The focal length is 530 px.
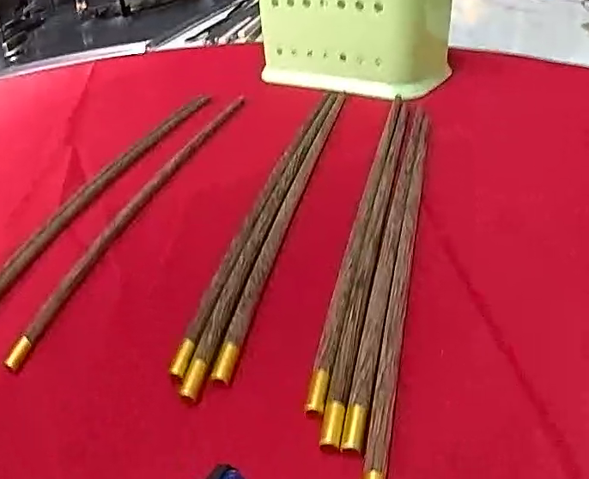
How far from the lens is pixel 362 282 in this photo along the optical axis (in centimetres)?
20.9

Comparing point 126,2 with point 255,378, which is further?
point 126,2

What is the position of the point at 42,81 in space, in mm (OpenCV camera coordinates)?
(-309, -192, 561)

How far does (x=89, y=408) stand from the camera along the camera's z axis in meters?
0.19

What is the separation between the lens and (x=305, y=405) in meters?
0.17

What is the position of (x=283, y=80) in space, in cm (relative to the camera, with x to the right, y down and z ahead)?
(-1.4, -12.4, 40.6)

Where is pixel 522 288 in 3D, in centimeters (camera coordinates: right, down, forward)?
(9.2, 1.9, 20.0)

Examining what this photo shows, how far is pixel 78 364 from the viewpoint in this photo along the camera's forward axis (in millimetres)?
205

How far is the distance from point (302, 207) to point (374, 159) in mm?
52

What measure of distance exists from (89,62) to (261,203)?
1.409 feet

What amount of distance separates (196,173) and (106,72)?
0.29 m

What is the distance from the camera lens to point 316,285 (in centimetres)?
21.8

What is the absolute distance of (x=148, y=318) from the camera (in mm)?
220

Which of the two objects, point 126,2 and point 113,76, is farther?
point 126,2

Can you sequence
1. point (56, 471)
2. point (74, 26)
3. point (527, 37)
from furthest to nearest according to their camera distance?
1. point (74, 26)
2. point (527, 37)
3. point (56, 471)

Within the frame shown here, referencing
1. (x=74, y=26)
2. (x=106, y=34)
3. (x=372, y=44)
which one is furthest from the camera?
(x=74, y=26)

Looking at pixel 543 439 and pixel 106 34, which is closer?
pixel 543 439

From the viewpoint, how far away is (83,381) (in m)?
0.20

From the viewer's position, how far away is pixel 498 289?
201 mm

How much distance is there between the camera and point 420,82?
360 mm

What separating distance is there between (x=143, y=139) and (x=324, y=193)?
153mm

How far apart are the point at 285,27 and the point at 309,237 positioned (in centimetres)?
21.1

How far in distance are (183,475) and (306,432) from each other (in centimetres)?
4.4
